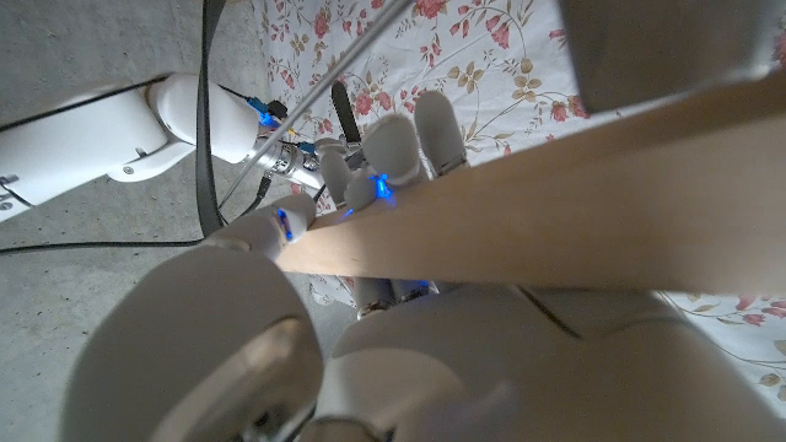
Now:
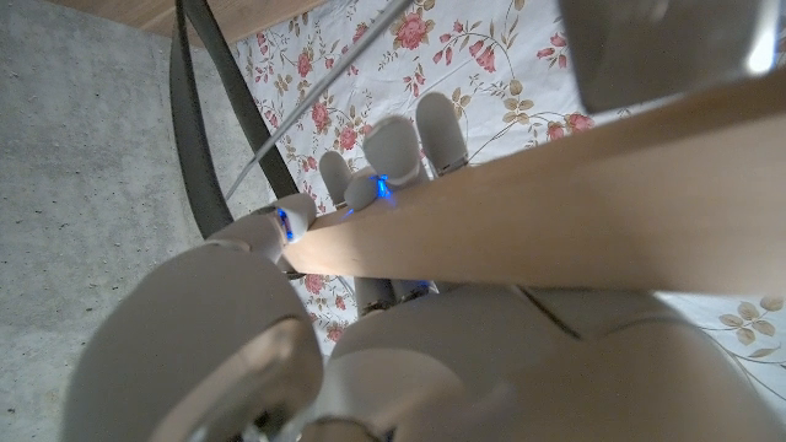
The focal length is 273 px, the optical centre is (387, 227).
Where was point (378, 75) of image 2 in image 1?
[396, 42]
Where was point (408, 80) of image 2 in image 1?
[424, 50]
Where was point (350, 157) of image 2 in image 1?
[365, 122]
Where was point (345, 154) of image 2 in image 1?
[360, 119]
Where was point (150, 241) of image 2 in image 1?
[181, 195]
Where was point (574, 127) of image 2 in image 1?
[576, 107]
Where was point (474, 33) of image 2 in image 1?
[491, 8]
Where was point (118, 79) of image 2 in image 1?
[142, 37]
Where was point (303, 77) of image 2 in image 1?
[320, 39]
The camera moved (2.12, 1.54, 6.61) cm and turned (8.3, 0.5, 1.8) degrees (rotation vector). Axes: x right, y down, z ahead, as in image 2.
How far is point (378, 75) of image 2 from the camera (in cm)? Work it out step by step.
In image 1: (396, 42)
Lens distortion: small, but non-square pixels can throw off triangulation
Depth by eye ≈ 57.9 cm
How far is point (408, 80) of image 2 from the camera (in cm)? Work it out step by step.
In image 1: (424, 50)
Lens distortion: small, but non-square pixels can throw off triangulation
Depth by eye ≈ 54.7 cm
